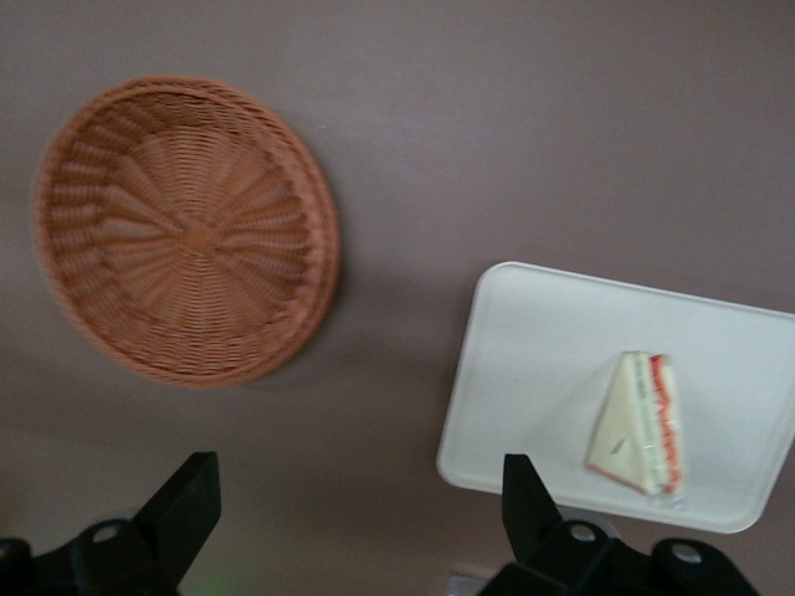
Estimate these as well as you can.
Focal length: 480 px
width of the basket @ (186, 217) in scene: 0.29 meters
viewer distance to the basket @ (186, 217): 0.49 meters
